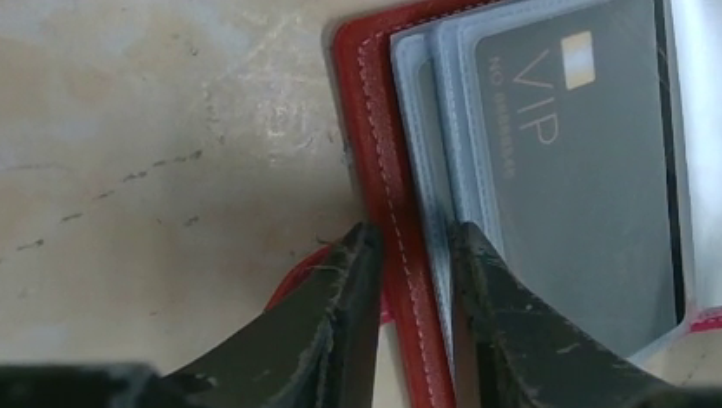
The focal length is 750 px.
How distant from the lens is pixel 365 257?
0.125m

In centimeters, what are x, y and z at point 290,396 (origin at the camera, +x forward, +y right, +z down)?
(6.8, -0.6, 1.7)

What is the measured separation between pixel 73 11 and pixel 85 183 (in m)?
0.028

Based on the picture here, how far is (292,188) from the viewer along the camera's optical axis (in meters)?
0.145

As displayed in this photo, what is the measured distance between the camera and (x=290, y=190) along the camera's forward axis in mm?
146

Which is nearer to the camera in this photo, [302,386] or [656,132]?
[302,386]

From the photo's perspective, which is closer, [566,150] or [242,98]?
[242,98]

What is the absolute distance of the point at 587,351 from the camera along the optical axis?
8.5 cm

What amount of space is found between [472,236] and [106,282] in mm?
64

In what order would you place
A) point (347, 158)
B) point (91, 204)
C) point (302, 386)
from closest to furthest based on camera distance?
point (302, 386)
point (91, 204)
point (347, 158)

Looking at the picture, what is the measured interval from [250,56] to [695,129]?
0.107m

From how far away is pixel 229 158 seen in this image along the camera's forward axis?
5.45 inches

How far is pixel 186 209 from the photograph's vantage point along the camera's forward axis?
13.7cm

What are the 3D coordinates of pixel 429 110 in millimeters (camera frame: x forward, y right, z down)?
(143, 13, -18)

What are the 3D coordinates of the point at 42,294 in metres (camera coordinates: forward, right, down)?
(0.130, -0.053, 0.015)

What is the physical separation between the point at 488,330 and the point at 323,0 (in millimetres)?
75

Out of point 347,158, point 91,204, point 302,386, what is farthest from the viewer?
point 347,158

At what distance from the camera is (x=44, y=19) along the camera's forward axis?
0.119 meters

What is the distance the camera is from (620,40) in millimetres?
157

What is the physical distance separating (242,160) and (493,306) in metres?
0.060

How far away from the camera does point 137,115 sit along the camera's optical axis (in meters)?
0.129

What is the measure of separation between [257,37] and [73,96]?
0.107 feet

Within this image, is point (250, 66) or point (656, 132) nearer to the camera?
point (250, 66)
